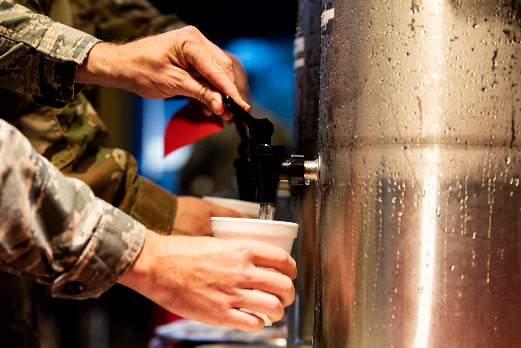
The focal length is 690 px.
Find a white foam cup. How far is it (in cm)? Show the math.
Pixel: (256, 235)
Opposite edges: (212, 217), (275, 270)
Apparent size = sqrt((275 - 212)**2 + (270 - 217)**2) = 82 px
Actual size ~ 7.7 cm
Depth = focal length * actual size / apparent size = 690 * 7.7 / 82 = 64.8 cm
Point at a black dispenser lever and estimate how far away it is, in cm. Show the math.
Pixel: (265, 157)
Opposite edges: (224, 96), (292, 184)
Apparent size = sqrt((292 - 224)**2 + (184 - 96)**2) = 111 px
Actual size ~ 11.4 cm
Depth = focal length * actual size / apparent size = 690 * 11.4 / 111 = 70.9 cm
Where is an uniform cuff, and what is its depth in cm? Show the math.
Pixel: (103, 256)
Opposite edges: (69, 298), (132, 219)
Apparent size = sqrt((132 - 69)**2 + (298 - 219)**2) = 101 px
Actual size ~ 9.0 cm
Depth = focal length * actual size / apparent size = 690 * 9.0 / 101 = 61.5 cm
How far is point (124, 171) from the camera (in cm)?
102.4
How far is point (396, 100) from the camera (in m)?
0.635
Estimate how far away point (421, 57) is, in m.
0.629
